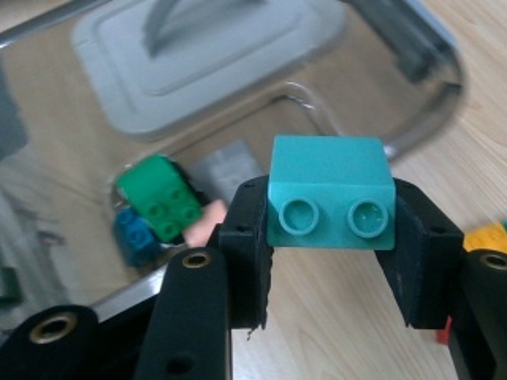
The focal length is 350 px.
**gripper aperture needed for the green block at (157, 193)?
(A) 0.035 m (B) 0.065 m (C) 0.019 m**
A

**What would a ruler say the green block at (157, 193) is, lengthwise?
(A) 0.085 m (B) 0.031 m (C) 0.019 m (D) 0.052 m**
D

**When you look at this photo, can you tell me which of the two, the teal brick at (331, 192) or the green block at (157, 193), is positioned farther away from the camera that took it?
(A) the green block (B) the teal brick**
A

